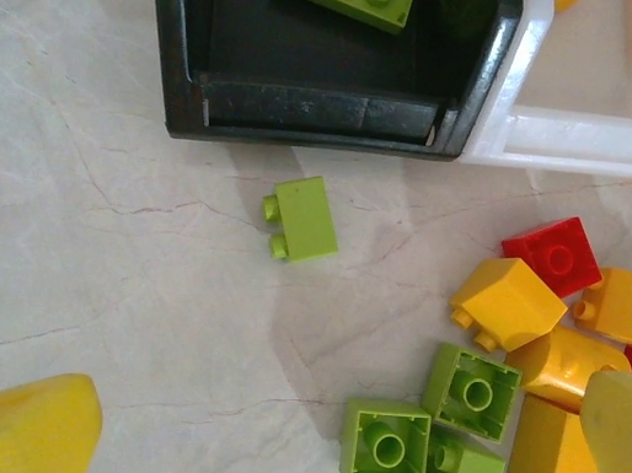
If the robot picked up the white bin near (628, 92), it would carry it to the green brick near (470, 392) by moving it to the left in the frame.
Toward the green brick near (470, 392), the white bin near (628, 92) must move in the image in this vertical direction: down.
